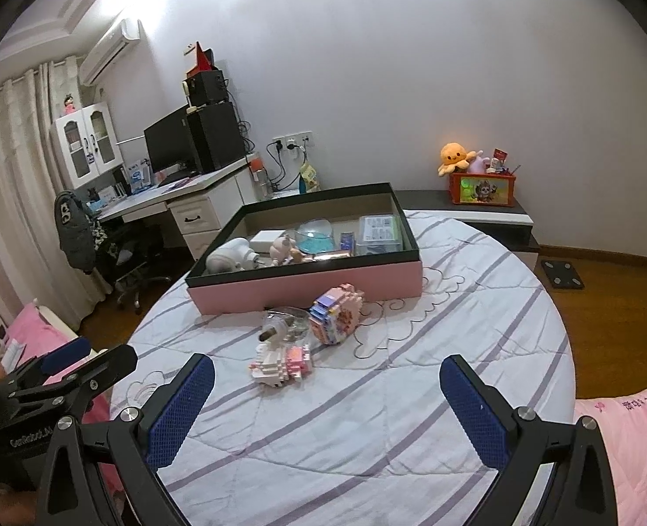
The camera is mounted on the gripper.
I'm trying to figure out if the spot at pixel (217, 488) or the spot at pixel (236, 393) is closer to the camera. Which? The spot at pixel (217, 488).
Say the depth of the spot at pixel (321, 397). 0.208 meters.
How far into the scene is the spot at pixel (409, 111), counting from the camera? 1.190 meters.
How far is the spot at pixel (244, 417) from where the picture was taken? 0.199 meters.
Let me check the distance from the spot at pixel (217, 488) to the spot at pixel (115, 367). 0.124 meters.
